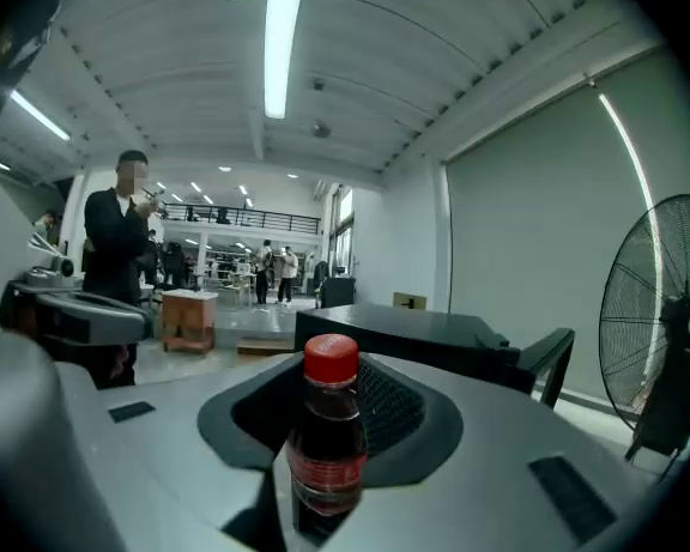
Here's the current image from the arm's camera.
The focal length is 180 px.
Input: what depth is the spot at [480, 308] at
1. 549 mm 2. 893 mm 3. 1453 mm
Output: 3. 1453 mm
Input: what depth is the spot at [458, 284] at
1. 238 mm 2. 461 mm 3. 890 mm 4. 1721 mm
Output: 4. 1721 mm
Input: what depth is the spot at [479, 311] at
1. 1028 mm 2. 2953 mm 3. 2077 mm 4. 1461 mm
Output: 4. 1461 mm
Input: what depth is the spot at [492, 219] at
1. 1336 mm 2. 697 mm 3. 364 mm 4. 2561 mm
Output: 1. 1336 mm
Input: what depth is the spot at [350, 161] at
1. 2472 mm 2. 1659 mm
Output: 1. 2472 mm
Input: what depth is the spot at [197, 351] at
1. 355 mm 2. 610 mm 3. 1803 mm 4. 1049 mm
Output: 3. 1803 mm
